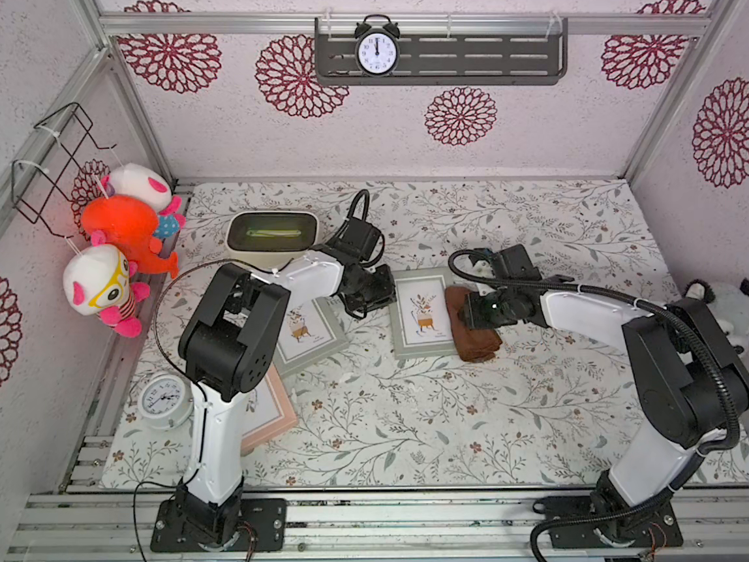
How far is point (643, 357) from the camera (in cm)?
50.5
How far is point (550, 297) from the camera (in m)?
0.68
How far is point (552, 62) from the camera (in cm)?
95.6
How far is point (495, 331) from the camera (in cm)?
95.3
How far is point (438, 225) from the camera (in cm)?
115.2
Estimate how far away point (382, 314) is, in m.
1.00
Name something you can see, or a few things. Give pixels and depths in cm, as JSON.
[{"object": "black alarm clock", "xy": [376, 49], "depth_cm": 91.3}, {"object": "pink picture frame", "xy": [269, 412], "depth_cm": 86.2}]
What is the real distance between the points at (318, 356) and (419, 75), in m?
0.58
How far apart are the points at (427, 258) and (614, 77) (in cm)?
57.3
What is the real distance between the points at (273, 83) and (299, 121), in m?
0.11
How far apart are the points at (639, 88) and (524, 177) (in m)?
0.32
